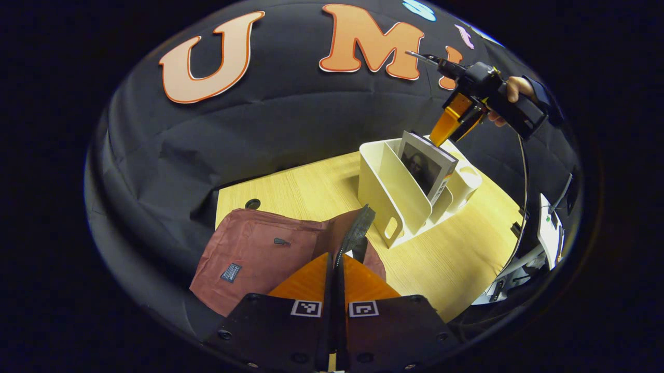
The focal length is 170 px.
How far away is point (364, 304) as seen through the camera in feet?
0.21

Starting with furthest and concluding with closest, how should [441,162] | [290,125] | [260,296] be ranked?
[290,125] > [441,162] > [260,296]

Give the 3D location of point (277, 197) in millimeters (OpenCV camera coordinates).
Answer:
(-180, 26, 535)

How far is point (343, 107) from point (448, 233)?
543 millimetres

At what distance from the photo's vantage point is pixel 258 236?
0.32m

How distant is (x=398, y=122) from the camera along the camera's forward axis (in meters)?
0.59

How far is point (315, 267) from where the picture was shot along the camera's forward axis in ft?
0.36

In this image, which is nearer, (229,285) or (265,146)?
(229,285)

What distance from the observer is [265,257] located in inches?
11.51

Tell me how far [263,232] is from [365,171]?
0.960ft

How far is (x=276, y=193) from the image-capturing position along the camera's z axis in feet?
1.79

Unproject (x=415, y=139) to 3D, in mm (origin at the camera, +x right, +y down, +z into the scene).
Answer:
(203, -139, 343)

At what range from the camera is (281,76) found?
1.015ft

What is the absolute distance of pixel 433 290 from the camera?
0.28 meters

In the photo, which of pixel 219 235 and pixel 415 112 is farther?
pixel 415 112

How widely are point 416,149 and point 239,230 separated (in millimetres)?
464

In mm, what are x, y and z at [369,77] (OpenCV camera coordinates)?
(114, -385, 380)

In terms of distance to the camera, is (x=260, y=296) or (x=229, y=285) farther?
(x=229, y=285)

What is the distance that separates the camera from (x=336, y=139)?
573mm

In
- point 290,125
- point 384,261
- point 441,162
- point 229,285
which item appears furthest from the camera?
point 290,125

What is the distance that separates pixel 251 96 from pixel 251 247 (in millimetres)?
415

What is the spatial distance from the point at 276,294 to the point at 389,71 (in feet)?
2.02

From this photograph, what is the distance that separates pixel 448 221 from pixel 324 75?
23.64 inches
